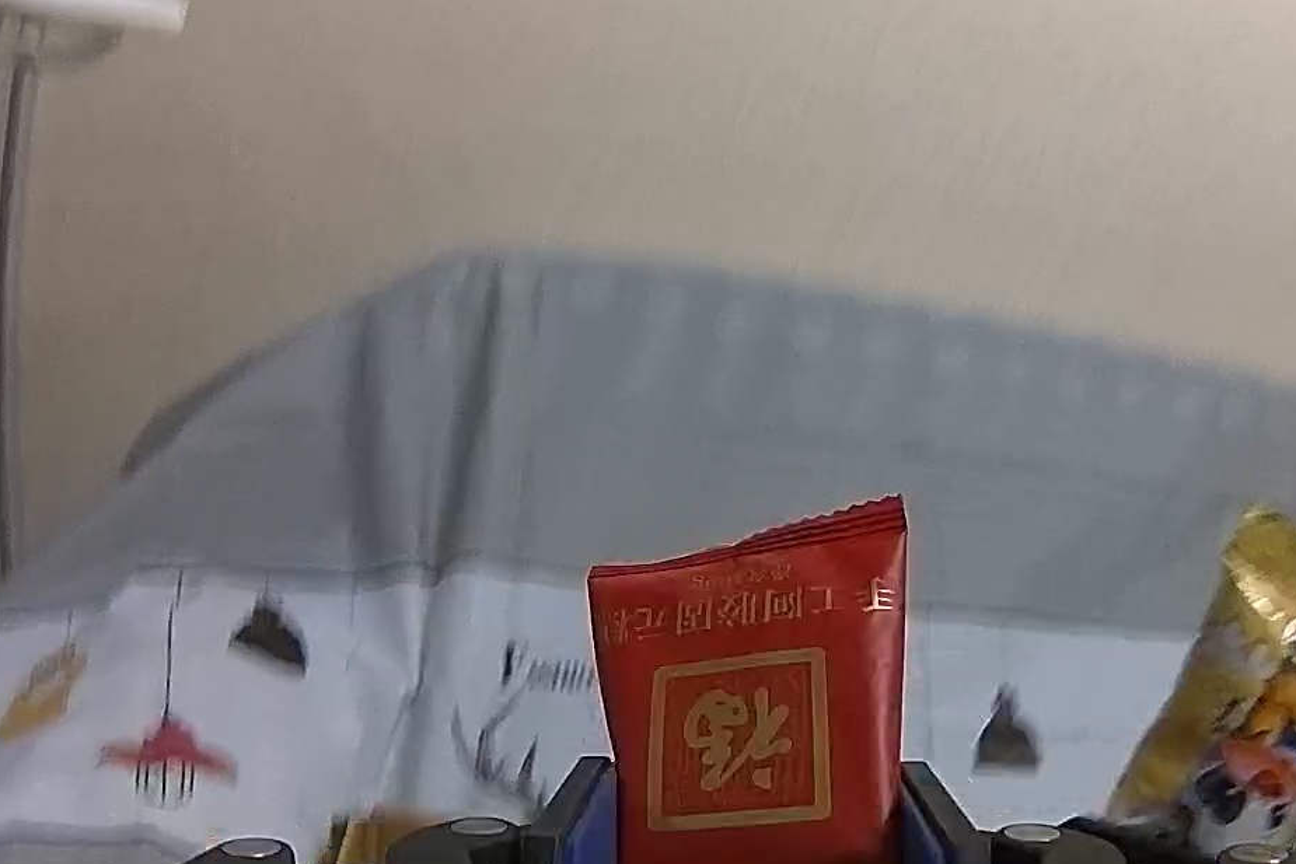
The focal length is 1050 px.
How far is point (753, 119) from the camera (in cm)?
91.8
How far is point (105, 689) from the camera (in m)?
0.526
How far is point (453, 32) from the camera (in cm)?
86.1
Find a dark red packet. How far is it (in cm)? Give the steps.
Location: (754, 667)
Endpoints: (614, 752), (898, 744)
Size in pixels = √((898 - 614)² + (752 - 744)²) = 284 px
True size ≈ 3.6 cm
Distance = focal length · true size / size in pixels = 1050 · 3.6 / 284 = 13.3 cm
